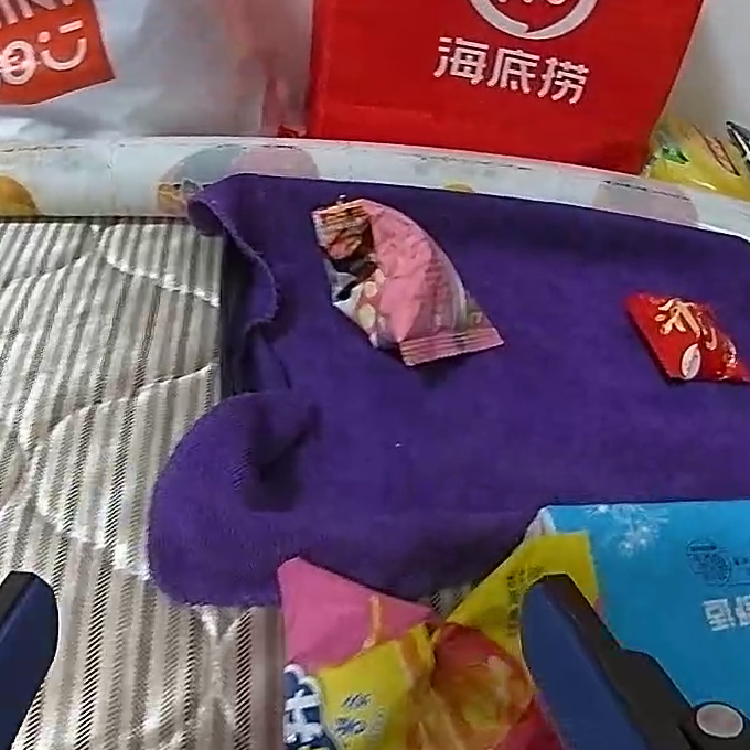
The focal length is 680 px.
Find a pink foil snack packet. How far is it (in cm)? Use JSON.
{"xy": [396, 284], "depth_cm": 26.5}
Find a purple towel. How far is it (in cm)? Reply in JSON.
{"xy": [384, 472], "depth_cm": 24.9}
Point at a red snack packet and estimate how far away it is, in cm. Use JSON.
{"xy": [684, 338], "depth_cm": 29.3}
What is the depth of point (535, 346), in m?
0.308
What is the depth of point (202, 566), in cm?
20.1
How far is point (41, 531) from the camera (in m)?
0.224
